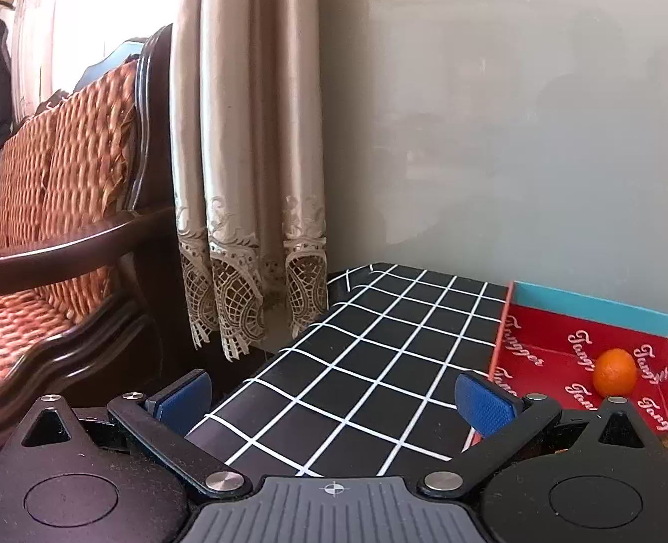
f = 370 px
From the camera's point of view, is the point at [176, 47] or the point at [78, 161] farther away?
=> The point at [78, 161]
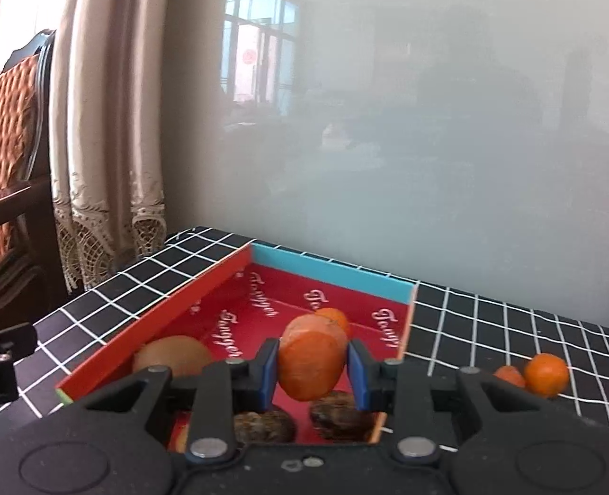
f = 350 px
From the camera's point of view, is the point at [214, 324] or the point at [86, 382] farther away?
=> The point at [214, 324]
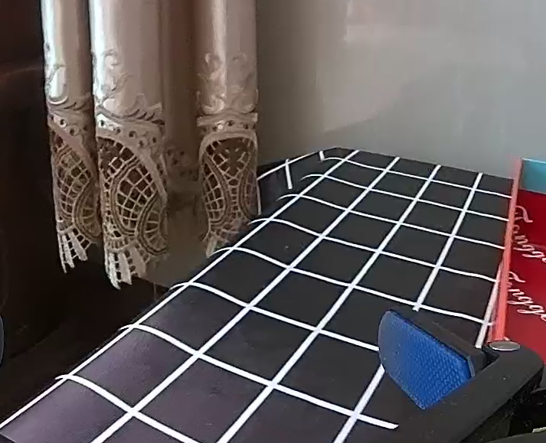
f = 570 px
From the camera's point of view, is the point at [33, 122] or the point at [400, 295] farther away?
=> The point at [33, 122]
